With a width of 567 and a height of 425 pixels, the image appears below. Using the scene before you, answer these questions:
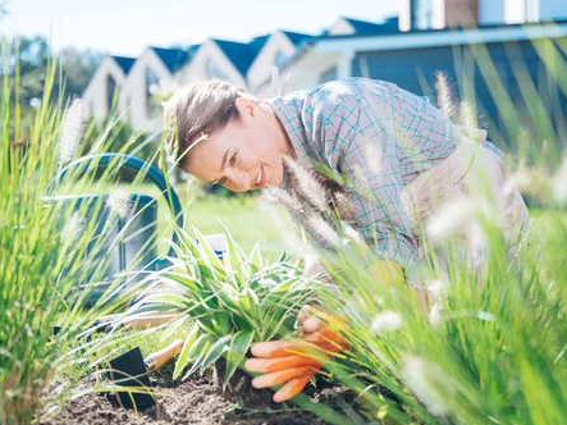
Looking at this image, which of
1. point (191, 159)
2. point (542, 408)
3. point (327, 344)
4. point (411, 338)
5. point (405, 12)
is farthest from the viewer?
point (405, 12)

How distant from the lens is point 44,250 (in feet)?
5.57

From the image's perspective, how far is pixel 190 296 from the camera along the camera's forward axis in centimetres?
229

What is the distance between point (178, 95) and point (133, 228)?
118 cm

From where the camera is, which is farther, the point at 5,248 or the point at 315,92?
the point at 315,92

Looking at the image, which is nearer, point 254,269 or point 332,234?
point 332,234

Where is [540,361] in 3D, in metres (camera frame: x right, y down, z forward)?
(0.45, 0.26, 1.32)

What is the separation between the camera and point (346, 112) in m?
2.48

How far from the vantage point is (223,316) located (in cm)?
224

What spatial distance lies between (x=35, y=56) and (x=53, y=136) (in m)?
58.4

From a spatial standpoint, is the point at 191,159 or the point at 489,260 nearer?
the point at 489,260

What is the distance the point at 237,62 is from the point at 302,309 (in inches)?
1365

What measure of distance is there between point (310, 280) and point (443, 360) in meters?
0.78

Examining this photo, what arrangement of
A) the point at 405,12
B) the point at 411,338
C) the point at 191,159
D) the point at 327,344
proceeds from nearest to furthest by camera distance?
the point at 411,338, the point at 327,344, the point at 191,159, the point at 405,12

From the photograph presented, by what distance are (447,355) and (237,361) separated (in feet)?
2.33

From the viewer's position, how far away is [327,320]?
205 centimetres

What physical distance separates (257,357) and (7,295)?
752mm

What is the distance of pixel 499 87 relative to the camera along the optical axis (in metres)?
1.19

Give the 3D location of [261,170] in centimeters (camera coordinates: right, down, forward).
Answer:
(-7, -14, 256)

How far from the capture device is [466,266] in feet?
5.74

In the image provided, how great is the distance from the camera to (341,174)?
2.66 meters

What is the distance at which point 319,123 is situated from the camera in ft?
8.36

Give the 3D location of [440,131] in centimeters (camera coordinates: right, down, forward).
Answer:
(57, -30, 278)
